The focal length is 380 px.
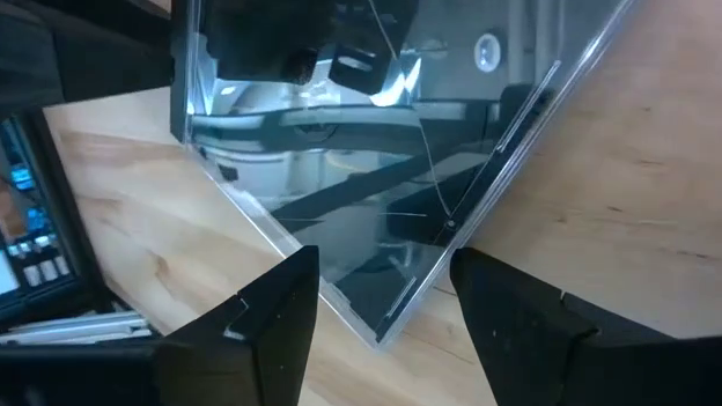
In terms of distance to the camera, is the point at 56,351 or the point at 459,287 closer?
the point at 56,351

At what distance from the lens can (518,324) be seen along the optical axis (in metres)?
0.073

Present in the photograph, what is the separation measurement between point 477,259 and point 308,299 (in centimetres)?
4.2

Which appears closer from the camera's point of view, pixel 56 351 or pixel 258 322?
pixel 56 351

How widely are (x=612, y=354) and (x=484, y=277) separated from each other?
37 millimetres

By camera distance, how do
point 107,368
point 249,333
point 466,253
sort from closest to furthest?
point 107,368
point 249,333
point 466,253

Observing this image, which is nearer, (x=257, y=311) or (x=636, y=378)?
(x=636, y=378)

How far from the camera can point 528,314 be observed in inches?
2.74

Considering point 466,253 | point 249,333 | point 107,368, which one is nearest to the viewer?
point 107,368

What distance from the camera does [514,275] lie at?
0.082m

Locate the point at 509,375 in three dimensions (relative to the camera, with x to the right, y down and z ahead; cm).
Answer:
(3.1, 3.6, 7.8)

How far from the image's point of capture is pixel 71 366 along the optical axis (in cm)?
3.4

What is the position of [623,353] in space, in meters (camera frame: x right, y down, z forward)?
(0.035, 0.020, 0.049)

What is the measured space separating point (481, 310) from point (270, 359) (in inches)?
2.00

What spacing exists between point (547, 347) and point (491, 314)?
0.020 metres

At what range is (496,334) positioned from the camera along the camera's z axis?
0.082 m

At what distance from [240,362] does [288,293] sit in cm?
2.4

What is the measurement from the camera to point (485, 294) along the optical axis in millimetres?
87

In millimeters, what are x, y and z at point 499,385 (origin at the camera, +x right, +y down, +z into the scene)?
(31, 41, 83)

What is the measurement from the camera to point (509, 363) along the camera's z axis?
0.255 ft

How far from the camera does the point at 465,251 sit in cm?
10.1

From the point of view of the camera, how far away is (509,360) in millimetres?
78
